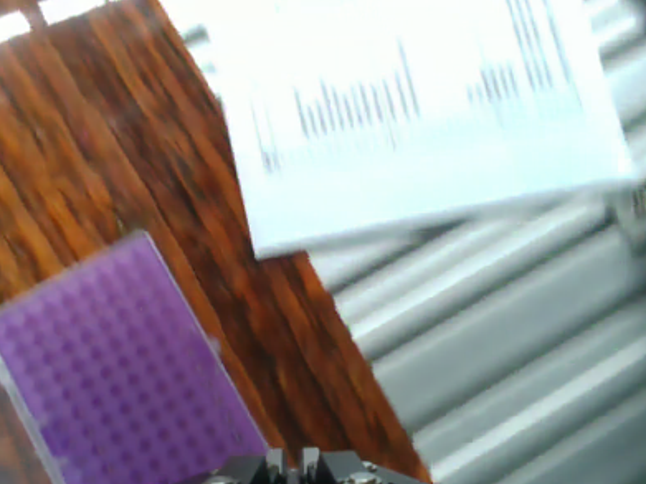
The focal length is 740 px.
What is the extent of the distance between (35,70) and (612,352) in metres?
0.344

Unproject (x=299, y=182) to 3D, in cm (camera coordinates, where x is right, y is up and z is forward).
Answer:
(-1.2, 3.2, 40.1)

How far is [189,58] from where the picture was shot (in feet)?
1.355

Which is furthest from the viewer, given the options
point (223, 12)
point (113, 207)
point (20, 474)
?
point (223, 12)

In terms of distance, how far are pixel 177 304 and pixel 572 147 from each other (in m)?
0.236

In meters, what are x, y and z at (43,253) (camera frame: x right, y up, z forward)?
(-0.144, -0.006, 0.382)

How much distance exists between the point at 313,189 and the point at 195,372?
4.84 inches

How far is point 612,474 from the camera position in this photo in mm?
384

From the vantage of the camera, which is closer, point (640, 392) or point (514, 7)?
point (640, 392)

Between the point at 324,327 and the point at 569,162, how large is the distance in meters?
0.165

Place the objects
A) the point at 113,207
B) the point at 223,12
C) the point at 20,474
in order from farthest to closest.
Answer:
1. the point at 223,12
2. the point at 113,207
3. the point at 20,474

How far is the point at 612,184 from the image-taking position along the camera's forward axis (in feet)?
1.374

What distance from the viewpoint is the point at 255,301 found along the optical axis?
38.6cm

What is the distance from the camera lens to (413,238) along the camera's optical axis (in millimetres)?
403

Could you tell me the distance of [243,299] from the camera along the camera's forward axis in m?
0.386

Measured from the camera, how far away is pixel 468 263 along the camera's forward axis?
403mm

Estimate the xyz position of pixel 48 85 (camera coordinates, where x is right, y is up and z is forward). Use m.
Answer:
(-0.148, 0.085, 0.402)

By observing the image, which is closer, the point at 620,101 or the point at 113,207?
the point at 113,207

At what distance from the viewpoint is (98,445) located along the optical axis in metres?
0.320

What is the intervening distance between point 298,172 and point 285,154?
0.041 feet

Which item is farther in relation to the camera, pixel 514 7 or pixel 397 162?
pixel 514 7

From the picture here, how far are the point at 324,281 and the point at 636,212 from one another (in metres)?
0.176

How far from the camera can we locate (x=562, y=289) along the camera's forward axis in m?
0.405
